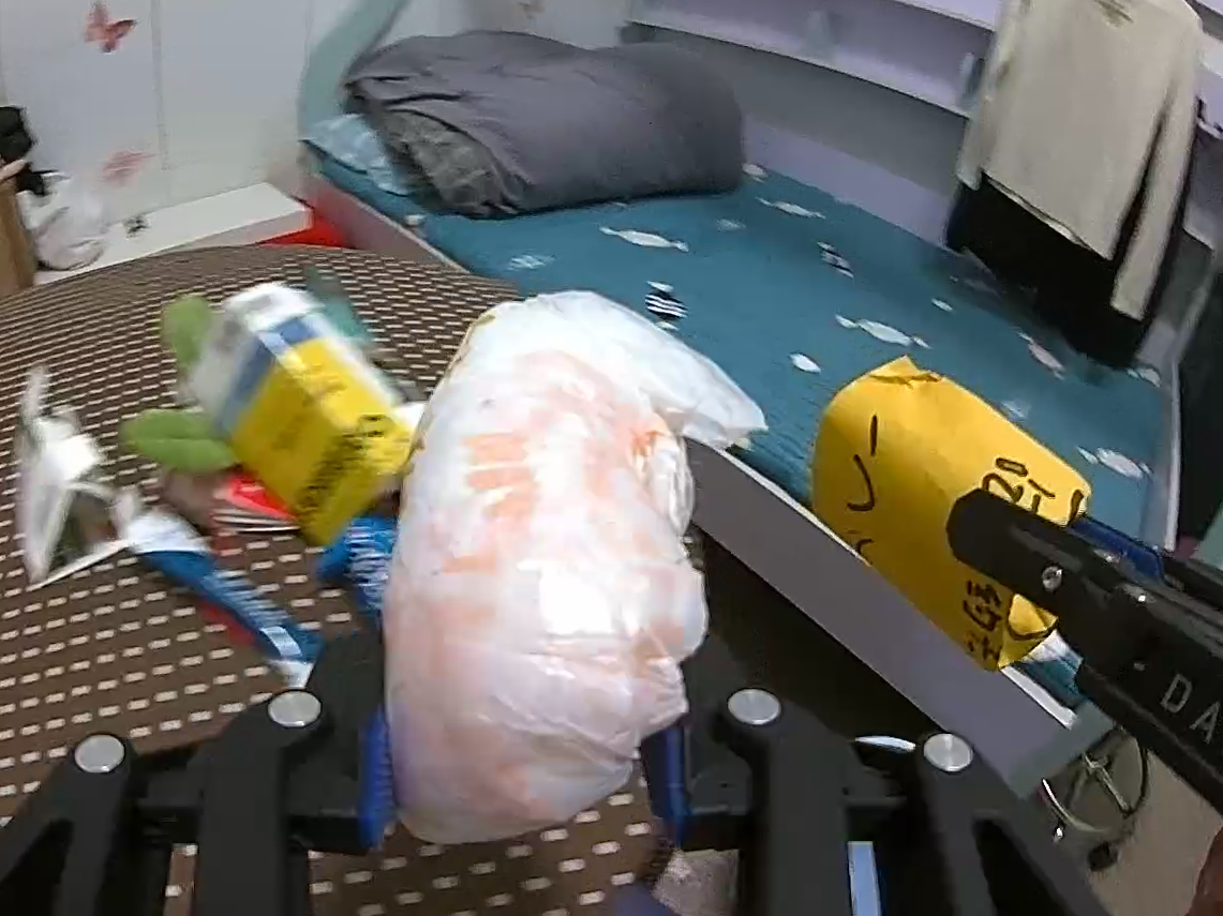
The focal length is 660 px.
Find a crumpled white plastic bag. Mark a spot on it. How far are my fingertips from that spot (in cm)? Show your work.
Where the fingertips would meet: at (518, 589), depth ≈ 13.1 cm
Crumpled white plastic bag: at (545, 558), depth ≈ 7.7 cm
Ahead = object depth − fingertip depth = 7.7 − 13.1 = -5.4 cm
Right of the fingertips ≈ 0.3 cm
Down from the fingertips ≈ -1.8 cm
Total distance = √(ahead² + right² + down²) = √((-5.4)² + 0.3² + (-1.8)²) = 5.7 cm
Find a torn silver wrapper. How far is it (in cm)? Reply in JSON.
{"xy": [57, 471], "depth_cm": 21.7}
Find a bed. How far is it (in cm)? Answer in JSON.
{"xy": [780, 281], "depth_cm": 116.3}
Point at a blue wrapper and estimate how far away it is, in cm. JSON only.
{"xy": [235, 599], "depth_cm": 21.4}
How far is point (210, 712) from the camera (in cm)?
19.1
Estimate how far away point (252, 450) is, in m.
0.25
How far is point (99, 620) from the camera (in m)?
0.21
